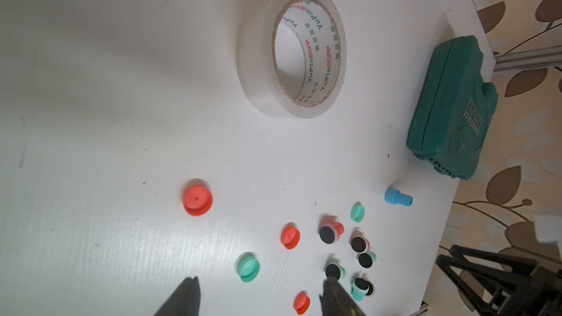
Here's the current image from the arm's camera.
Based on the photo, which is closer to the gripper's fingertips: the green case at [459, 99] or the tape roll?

The tape roll

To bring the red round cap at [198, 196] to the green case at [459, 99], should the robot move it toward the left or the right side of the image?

Right

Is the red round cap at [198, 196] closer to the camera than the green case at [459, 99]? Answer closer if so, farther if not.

Closer

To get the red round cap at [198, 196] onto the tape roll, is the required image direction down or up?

Up

